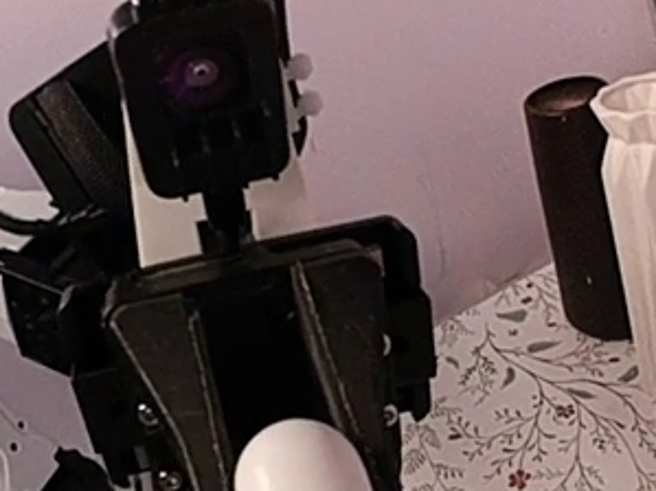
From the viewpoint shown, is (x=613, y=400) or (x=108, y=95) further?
(x=613, y=400)

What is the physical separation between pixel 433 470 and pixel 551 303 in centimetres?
22.2

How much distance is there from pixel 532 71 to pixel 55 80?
2.041 feet

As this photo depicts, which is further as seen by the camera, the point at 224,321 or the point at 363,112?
the point at 363,112

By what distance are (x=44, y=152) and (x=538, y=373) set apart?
1.579ft

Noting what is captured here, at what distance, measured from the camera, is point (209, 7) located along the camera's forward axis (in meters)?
0.147

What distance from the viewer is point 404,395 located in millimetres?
222

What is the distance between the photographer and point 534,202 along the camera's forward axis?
2.676 ft

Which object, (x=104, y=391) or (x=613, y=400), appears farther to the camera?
(x=613, y=400)

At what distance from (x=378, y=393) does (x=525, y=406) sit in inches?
18.89

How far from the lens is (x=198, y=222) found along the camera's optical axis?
20.4cm

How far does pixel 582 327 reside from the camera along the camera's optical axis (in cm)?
63.5

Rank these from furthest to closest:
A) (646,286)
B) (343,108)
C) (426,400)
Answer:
(343,108)
(646,286)
(426,400)

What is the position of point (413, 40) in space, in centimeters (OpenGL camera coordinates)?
(8.5, 20.1, -71.6)

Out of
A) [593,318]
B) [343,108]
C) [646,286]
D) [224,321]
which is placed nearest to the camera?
[224,321]

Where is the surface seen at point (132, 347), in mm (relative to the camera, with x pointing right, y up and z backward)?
(-45, -23, -167)

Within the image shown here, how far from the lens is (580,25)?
764mm

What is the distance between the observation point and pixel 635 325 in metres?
0.522

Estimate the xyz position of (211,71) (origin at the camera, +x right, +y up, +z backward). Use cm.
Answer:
(-2.4, 3.8, -15.7)

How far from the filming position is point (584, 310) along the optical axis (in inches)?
24.37

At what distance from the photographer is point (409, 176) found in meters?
0.762

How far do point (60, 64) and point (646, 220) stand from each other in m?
0.489

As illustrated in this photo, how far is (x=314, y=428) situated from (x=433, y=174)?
65.7 centimetres
